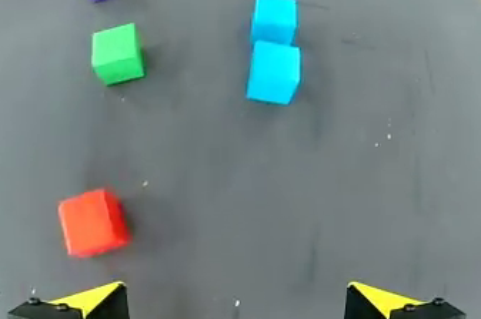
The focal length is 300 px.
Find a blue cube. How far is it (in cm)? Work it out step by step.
Pixel: (274, 77)
Opposite edges: (250, 69), (301, 76)
Apparent span = √((301 − 250)² + (76 − 69)²) = 51 px
Real span ≈ 3.2 cm
Distance = focal length × real span ÷ apparent span = 300 × 3.2 ÷ 51 = 18.8 cm
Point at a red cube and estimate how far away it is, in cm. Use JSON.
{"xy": [93, 224], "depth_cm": 14.6}
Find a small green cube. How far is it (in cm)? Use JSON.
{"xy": [116, 46], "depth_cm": 17.1}
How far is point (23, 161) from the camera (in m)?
0.177
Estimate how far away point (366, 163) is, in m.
0.203
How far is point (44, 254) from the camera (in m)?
0.166
